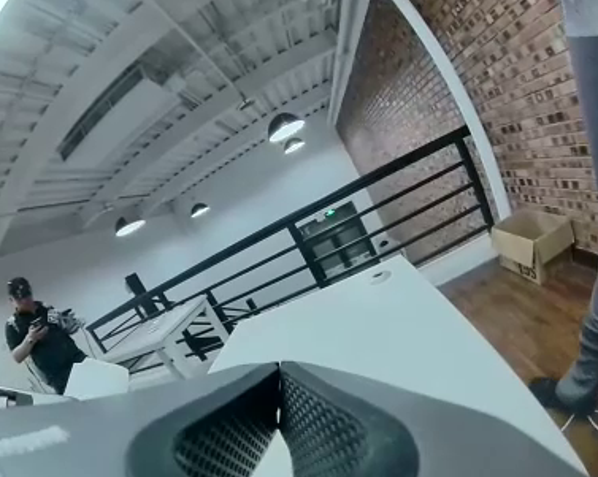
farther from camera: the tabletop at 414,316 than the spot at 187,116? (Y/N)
N
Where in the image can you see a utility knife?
No utility knife in view
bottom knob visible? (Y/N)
N
